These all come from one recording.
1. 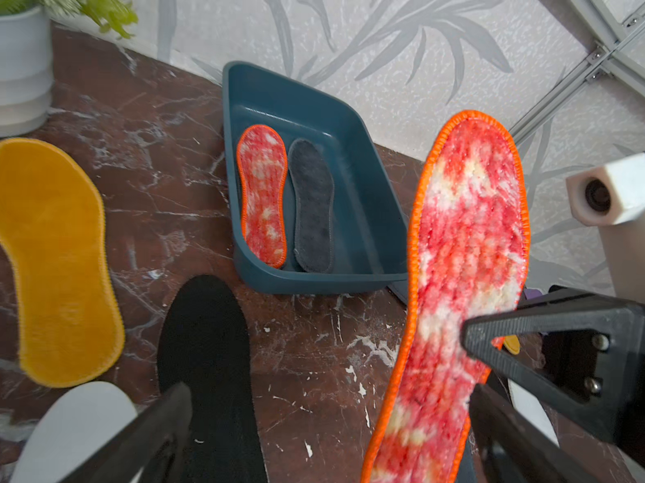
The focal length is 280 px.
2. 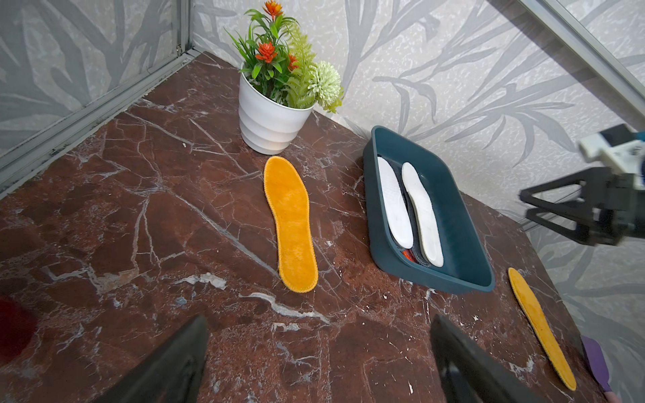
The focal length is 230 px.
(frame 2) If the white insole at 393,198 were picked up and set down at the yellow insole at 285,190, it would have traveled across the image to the left.
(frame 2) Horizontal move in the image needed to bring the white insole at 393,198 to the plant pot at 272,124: left.
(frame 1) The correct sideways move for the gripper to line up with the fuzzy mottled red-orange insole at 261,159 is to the left.
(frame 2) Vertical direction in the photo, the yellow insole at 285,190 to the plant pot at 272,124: up.
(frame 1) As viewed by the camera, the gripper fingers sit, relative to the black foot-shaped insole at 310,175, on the right.
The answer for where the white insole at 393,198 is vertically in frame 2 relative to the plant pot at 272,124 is down.
